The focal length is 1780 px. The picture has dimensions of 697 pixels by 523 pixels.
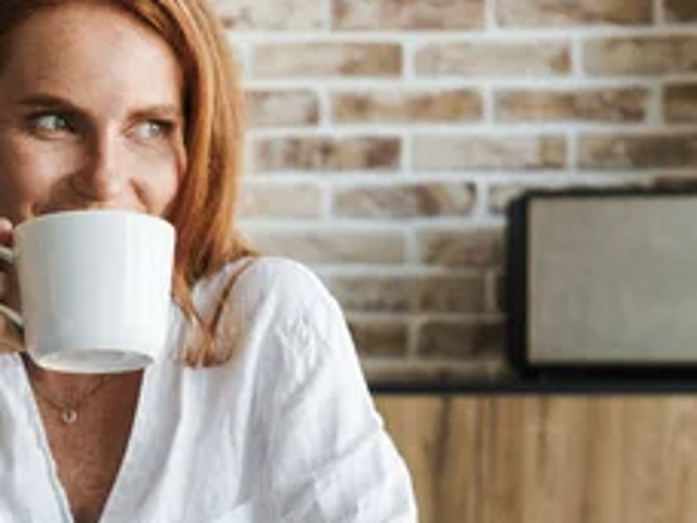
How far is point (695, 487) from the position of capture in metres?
2.51

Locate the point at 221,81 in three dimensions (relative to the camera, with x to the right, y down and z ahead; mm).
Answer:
(-113, -160, 1590)

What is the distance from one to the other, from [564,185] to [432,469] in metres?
0.60

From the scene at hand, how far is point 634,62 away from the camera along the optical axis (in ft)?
9.44

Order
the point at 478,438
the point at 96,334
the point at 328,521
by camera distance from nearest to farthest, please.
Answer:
the point at 96,334
the point at 328,521
the point at 478,438

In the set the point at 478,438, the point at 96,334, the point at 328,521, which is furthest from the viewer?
the point at 478,438

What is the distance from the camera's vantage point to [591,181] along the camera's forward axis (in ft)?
9.42

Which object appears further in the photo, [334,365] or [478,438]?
[478,438]

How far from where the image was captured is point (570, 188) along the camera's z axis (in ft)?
8.89

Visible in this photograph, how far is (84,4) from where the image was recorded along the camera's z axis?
60.3 inches

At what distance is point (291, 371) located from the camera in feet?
5.13

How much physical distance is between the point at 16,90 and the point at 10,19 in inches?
2.8

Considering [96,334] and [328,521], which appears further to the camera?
[328,521]

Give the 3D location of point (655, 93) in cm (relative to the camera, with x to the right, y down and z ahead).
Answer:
(47, -26, 288)

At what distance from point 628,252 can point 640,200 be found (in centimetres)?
8

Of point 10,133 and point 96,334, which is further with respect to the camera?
point 10,133

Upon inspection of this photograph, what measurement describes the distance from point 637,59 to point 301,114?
53 centimetres

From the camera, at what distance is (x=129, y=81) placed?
151cm

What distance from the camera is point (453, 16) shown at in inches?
112

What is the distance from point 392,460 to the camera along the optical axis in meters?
1.49

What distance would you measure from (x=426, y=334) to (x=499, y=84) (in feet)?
1.33

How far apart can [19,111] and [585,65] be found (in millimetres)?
1523

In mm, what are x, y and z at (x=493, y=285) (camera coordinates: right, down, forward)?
(225, 39, 2837)
